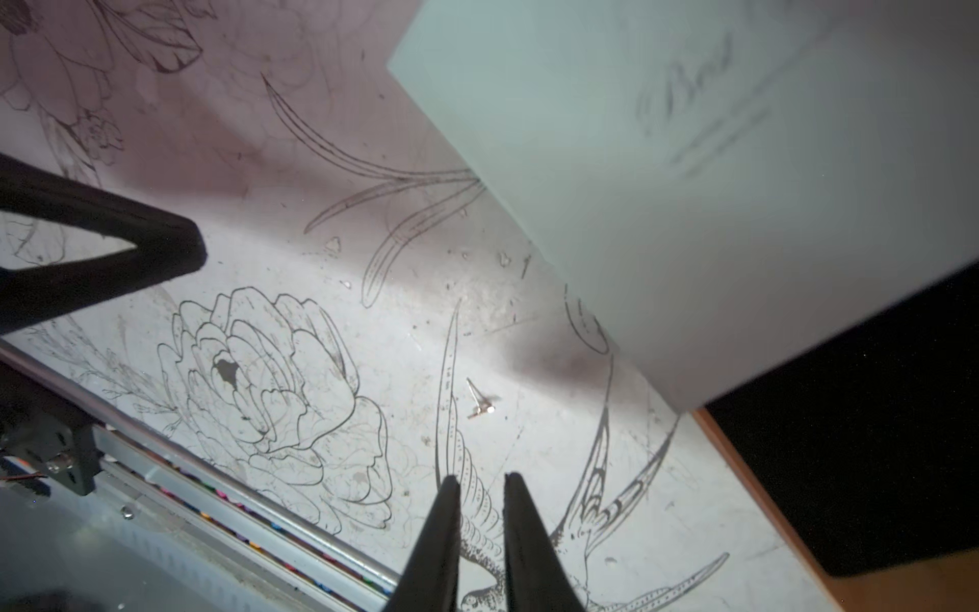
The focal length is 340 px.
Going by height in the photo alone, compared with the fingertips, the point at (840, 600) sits lower.
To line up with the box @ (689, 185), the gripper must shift right.
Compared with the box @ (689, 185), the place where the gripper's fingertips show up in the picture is lower.
